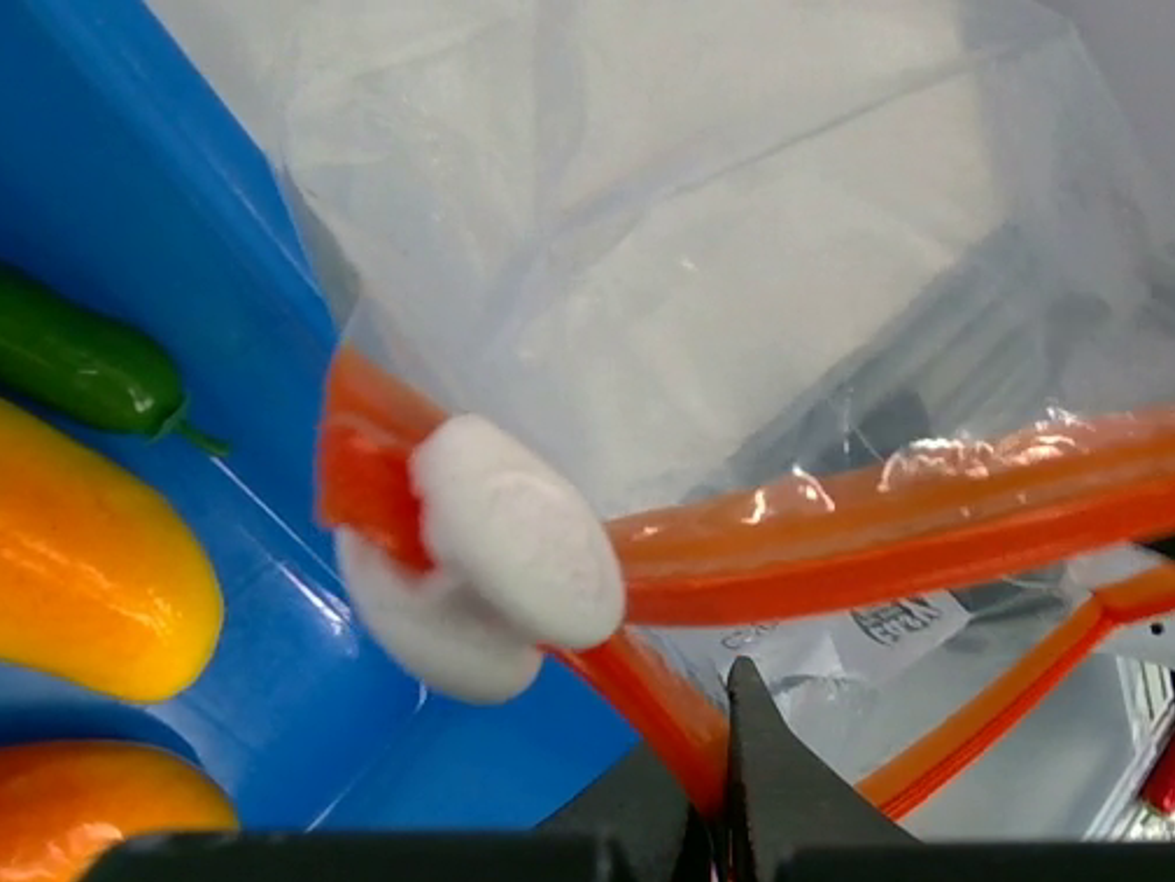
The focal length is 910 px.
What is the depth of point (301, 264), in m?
0.203
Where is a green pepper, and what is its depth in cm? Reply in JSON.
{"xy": [71, 358], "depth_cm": 25.0}
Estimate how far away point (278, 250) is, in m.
0.197
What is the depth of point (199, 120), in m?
0.184
